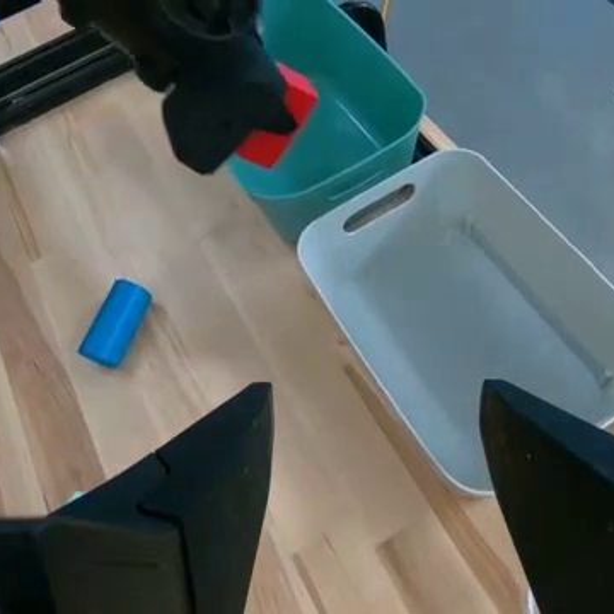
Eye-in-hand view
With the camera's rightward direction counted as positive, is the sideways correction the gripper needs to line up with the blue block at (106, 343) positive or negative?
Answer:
Negative.
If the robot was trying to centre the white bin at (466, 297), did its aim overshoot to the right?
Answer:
No.
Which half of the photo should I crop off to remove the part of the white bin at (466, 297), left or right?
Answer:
Right.
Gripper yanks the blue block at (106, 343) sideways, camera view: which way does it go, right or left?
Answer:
Right.
